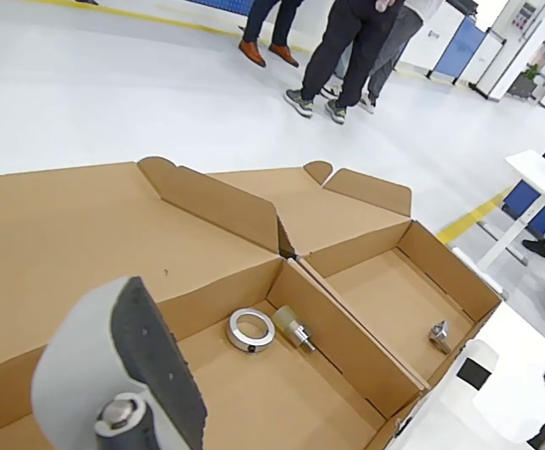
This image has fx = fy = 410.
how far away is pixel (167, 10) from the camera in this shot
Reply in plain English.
Pixel (167, 10) lies at roughly 319.9 cm from the camera.
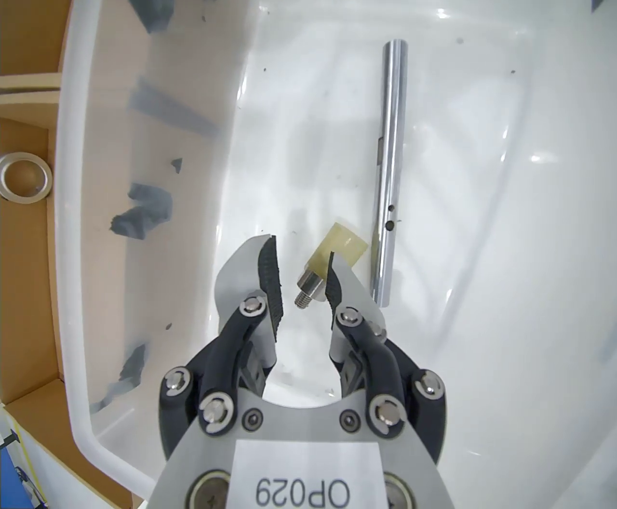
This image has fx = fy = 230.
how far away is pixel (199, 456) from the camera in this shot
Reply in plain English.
Pixel (199, 456) lies at roughly 5.2 cm from the camera.
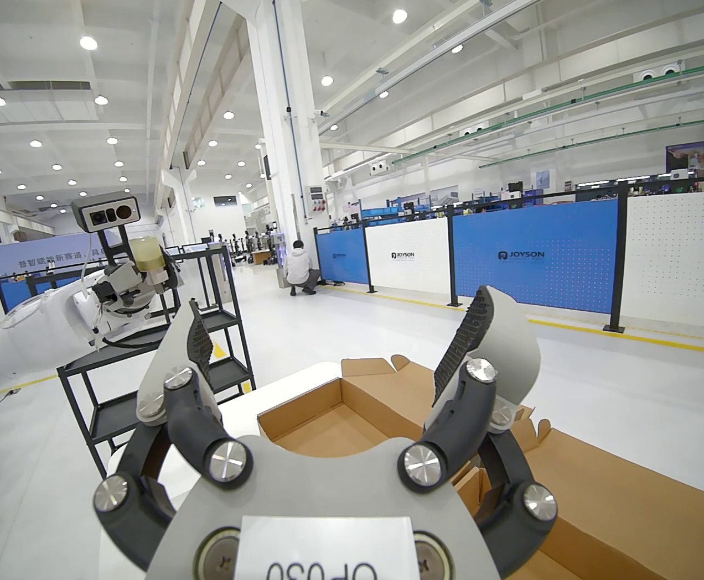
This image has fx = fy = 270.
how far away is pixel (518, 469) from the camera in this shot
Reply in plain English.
Pixel (518, 469) lies at roughly 7.4 cm from the camera.
